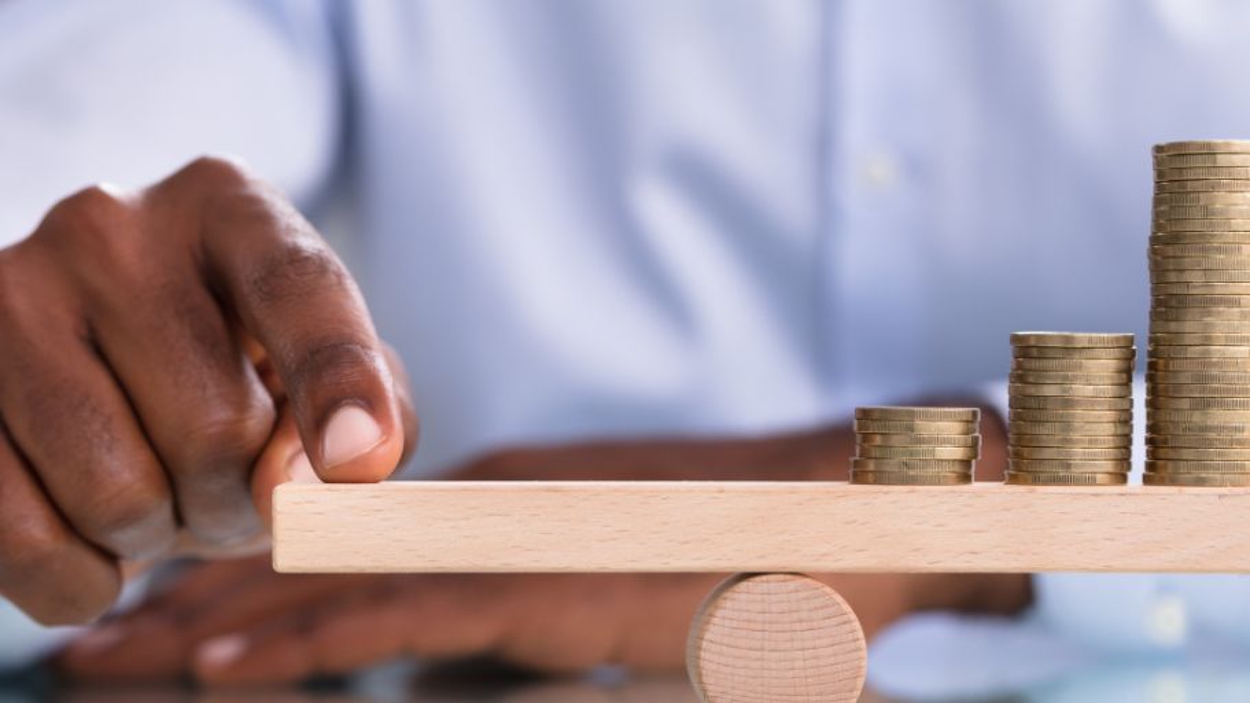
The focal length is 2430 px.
If I'm looking through this camera, how far away is the gold coin at (921, 413) (centimetres)?
Answer: 43.2 centimetres
Whats the length of the gold coin at (921, 413)
(Unit: centimetres)
Answer: 2.2 centimetres
Based on this photo, what's the distance between the round wooden roller at (777, 657) and the gold coin at (921, 413) (centimetres)?
Answer: 5.0 centimetres
